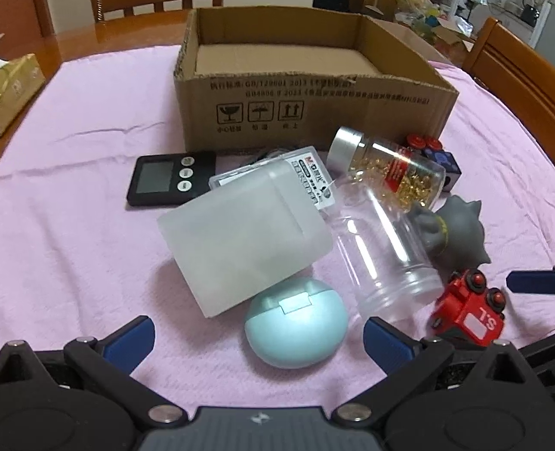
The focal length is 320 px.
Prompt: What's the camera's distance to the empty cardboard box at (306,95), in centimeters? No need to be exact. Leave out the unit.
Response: 23

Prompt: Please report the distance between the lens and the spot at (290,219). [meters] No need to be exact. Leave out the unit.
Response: 0.17

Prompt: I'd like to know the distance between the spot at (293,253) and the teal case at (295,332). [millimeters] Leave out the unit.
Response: 42

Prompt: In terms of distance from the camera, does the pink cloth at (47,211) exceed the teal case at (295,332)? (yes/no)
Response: yes

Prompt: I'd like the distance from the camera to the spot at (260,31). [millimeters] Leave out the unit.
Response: 395

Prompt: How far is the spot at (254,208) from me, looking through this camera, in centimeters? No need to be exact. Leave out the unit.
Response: 17

